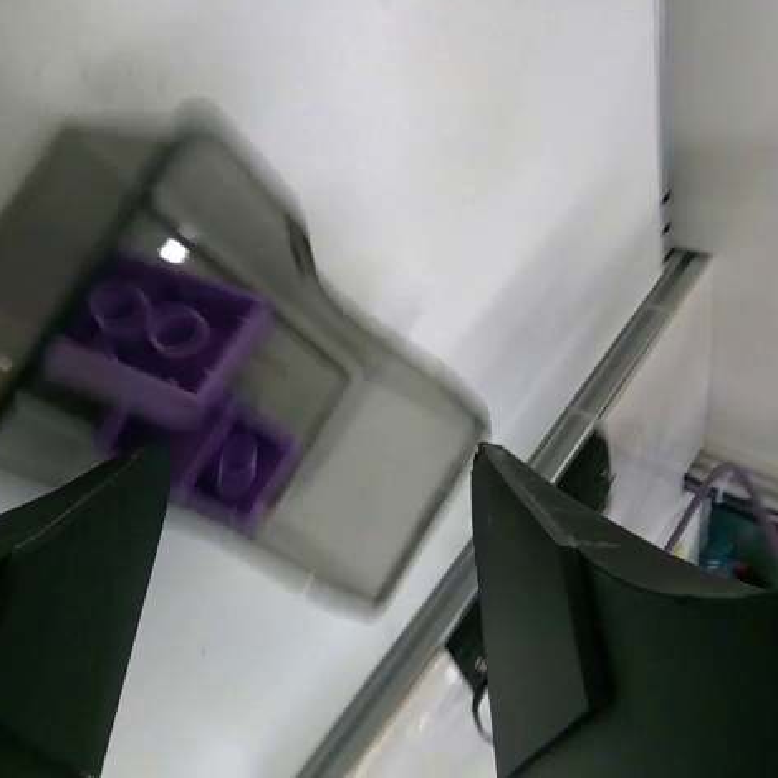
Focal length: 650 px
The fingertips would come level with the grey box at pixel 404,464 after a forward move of nine centimetres.
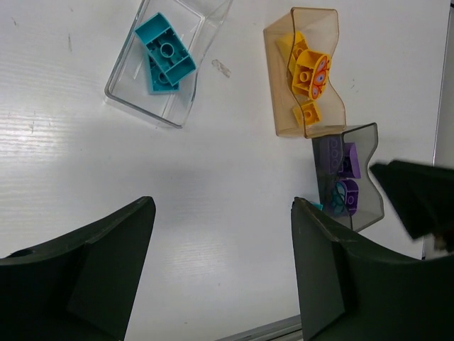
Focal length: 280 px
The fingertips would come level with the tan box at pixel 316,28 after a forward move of thirty-three centimetres.
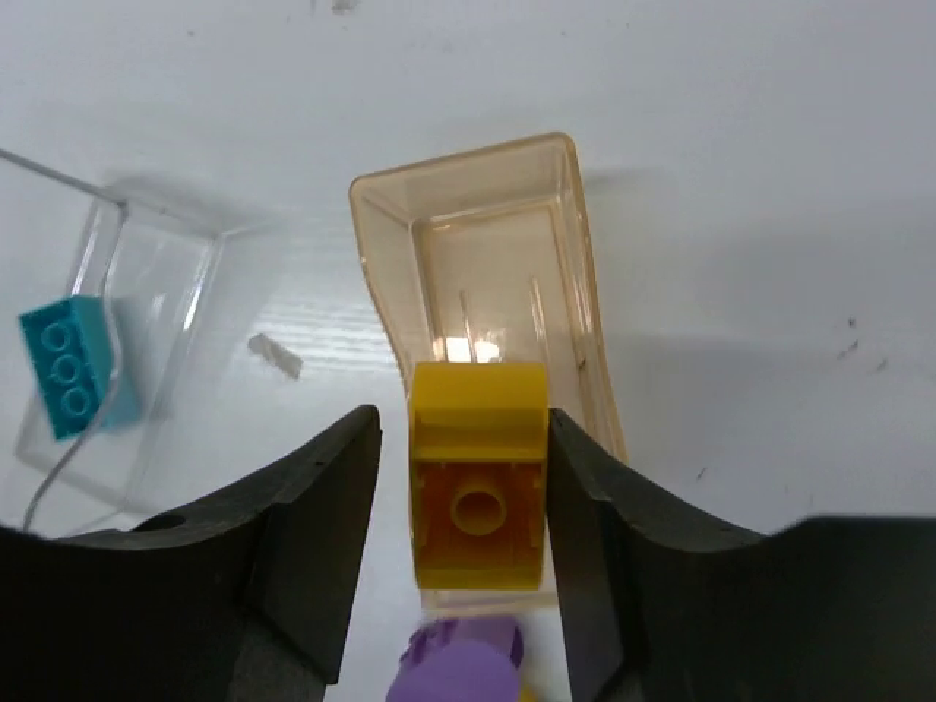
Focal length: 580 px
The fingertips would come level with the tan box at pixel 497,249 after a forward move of twelve centimetres.
